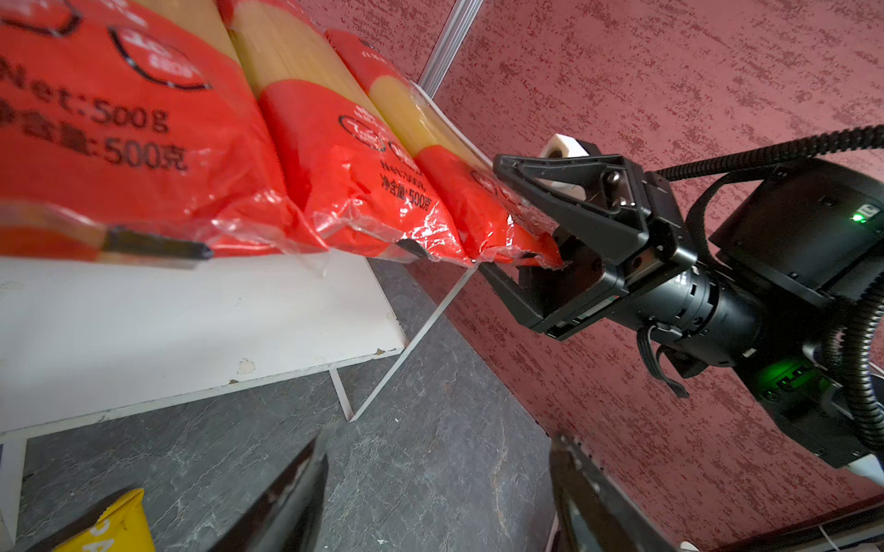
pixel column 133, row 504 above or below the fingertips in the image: below
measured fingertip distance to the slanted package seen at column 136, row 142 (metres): 0.105
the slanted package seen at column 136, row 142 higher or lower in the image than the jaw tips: higher
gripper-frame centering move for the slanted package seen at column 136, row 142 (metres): 0.065 left / 0.082 up
